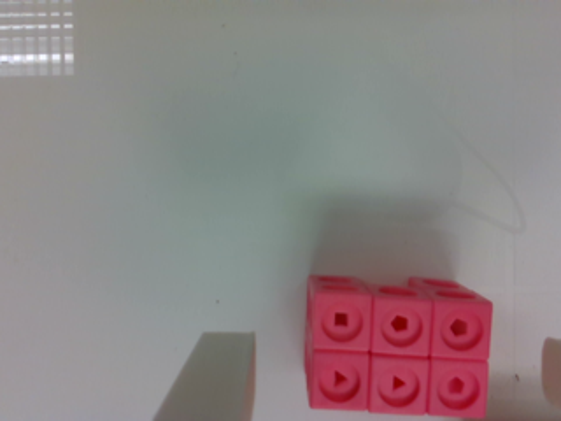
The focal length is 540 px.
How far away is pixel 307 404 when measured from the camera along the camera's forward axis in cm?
21.8

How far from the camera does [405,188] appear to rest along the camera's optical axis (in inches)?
8.49

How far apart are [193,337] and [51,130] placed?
0.327 feet

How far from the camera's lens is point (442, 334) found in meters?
0.181

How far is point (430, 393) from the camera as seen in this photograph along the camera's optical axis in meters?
0.181

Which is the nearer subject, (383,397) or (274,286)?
(383,397)

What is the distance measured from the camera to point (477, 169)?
215 mm

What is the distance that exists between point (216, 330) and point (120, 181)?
0.233 ft

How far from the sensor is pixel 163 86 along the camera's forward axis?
0.214 metres

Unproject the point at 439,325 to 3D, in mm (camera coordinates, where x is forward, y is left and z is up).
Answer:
(179, -52, -39)

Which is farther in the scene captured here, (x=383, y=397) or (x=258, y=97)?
(x=258, y=97)

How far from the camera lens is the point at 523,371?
21.8cm

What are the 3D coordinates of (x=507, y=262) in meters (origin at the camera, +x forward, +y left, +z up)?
(0.217, -0.090, -0.021)

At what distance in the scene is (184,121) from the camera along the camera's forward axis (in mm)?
215

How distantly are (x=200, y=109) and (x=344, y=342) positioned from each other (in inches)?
4.16

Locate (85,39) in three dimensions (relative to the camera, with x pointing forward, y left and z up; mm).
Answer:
(214, 77, 67)

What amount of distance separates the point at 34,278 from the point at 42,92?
2.90 inches

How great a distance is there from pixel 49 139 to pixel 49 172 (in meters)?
0.013

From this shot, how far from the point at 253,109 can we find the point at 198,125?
0.074 ft

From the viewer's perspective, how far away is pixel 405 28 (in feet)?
0.702
